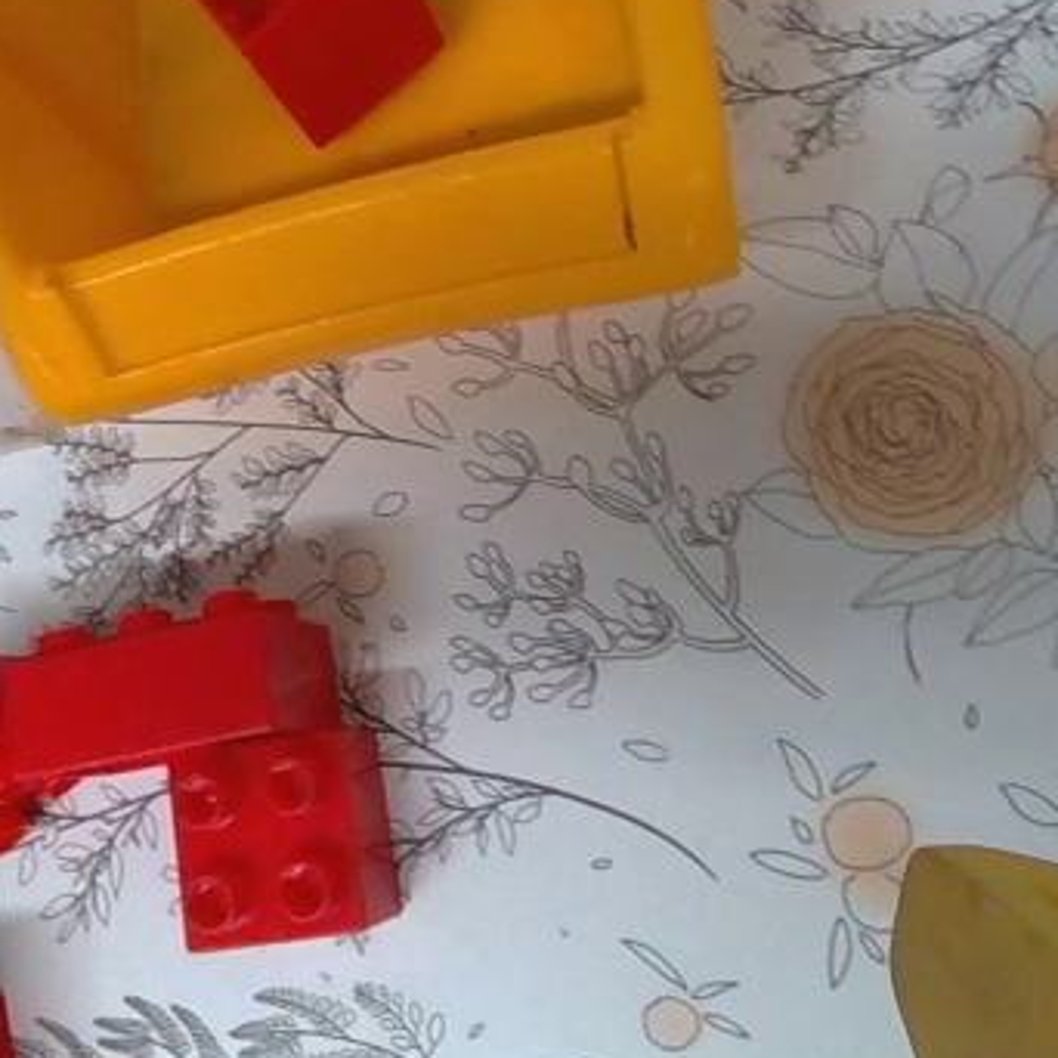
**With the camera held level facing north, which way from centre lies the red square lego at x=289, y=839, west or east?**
west

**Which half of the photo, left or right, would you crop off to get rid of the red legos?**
left

